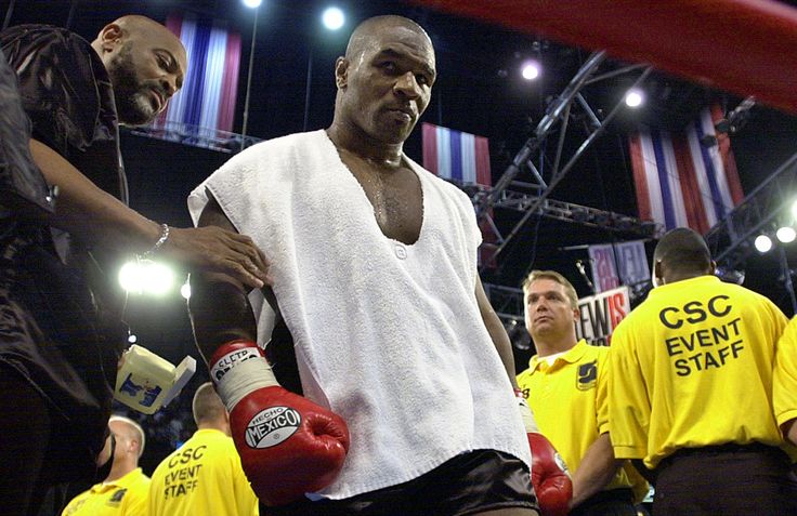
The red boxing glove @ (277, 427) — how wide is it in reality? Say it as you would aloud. fifteen centimetres
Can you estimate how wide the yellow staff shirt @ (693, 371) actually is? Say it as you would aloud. fifty-eight centimetres
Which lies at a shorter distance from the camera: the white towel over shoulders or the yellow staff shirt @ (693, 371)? the white towel over shoulders
